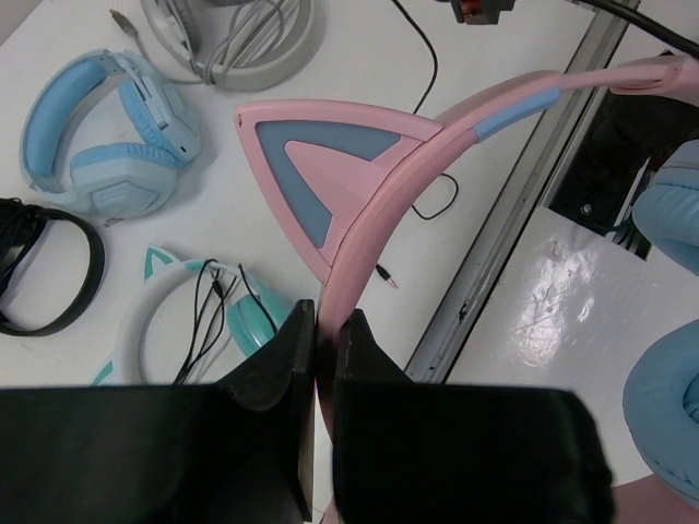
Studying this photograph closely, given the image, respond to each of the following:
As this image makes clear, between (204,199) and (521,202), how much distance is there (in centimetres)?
37.7

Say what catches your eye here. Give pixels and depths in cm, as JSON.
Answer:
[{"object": "pink headband", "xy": [360, 207], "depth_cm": 12.3}]

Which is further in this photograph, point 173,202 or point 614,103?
point 173,202

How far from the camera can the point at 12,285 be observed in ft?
1.643

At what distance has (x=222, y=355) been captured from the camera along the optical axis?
46.8 cm

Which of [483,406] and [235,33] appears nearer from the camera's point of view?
[483,406]

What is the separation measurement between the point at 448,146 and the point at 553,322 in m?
0.399

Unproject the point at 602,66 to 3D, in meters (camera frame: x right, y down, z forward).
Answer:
(0.322, -0.255, 0.540)

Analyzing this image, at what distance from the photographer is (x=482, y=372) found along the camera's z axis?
44.7 centimetres

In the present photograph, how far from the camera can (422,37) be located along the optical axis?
0.564m

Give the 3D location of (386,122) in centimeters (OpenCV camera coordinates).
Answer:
(1.0, -3.9, 11.8)

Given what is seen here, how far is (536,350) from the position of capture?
448mm

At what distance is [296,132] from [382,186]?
0.028m

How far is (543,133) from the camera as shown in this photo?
52.0 centimetres

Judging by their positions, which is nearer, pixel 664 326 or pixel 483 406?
pixel 483 406

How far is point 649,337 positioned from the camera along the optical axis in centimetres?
44.6

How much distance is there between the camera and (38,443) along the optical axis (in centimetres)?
3.1

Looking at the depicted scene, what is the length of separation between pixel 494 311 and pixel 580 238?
130mm
